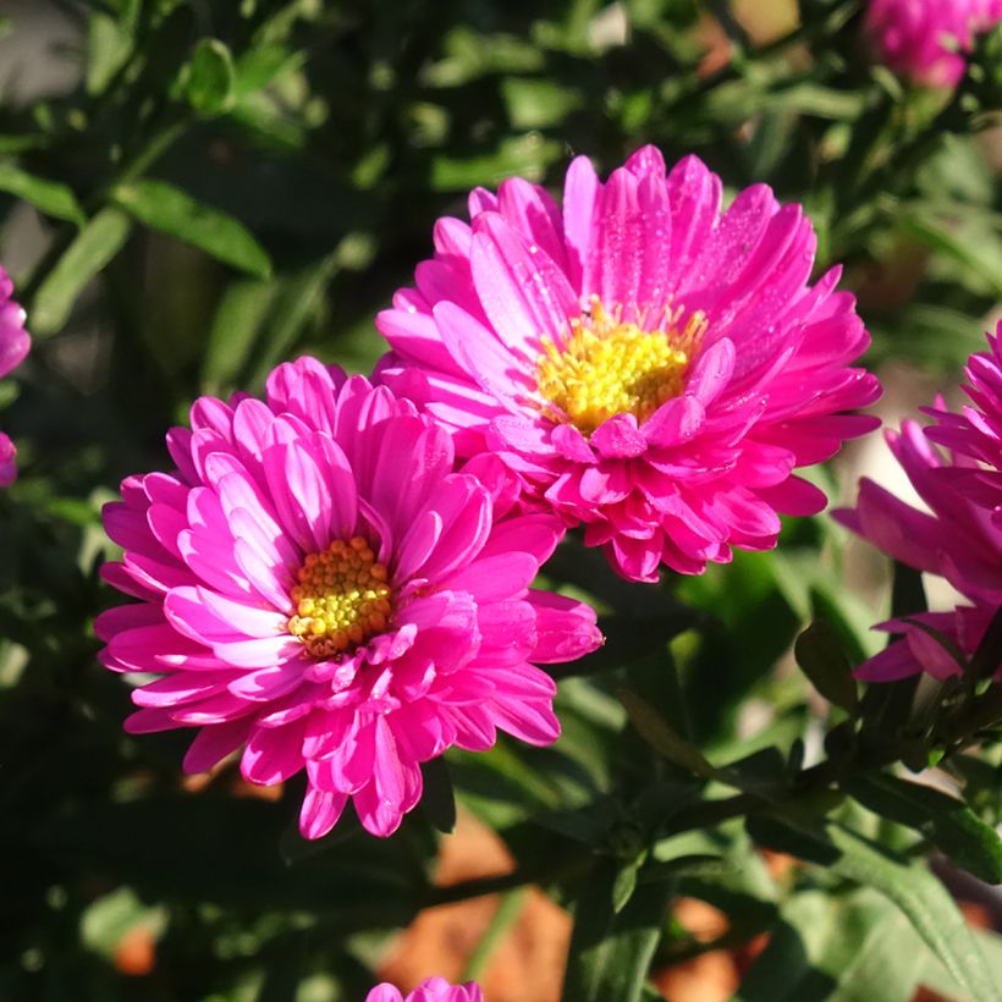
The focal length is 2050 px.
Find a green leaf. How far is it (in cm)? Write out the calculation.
Pixel: (193, 224)
Edges: (119, 185), (270, 264)
Size in the image = √((270 − 119)² + (264 − 185)²) = 170 px
Physical size ≈ 1.5 cm
Distance = focal length × physical size / size in the image = 2050 × 1.5 / 170 = 18.1 cm
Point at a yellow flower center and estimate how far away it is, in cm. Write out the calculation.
Pixel: (615, 365)
Edges: (539, 392), (705, 331)
Size in the image = √((705 − 539)² + (392 − 331)²) = 177 px
Physical size ≈ 1.3 cm
Distance = focal length × physical size / size in the image = 2050 × 1.3 / 177 = 15.1 cm
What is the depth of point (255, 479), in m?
0.137
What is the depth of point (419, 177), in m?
0.198
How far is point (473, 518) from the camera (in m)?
0.129
